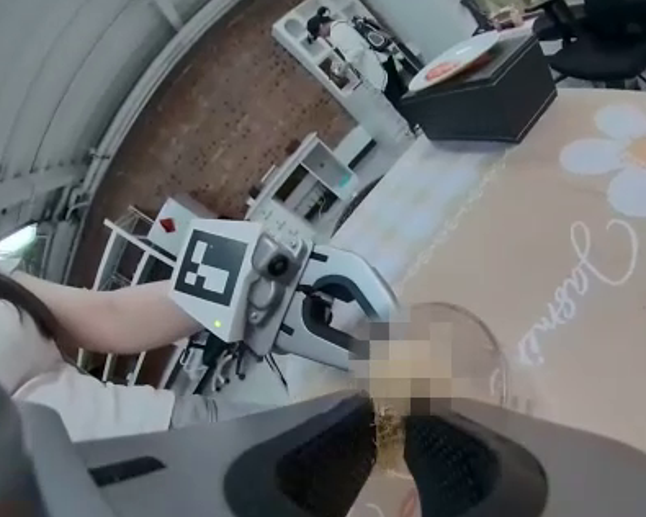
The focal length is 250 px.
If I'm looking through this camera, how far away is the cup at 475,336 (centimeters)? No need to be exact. 17
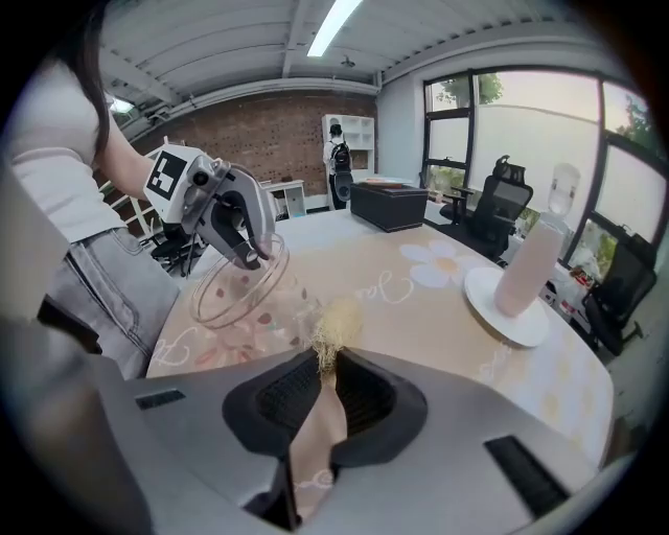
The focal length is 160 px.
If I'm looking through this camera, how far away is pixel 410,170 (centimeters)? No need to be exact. 238
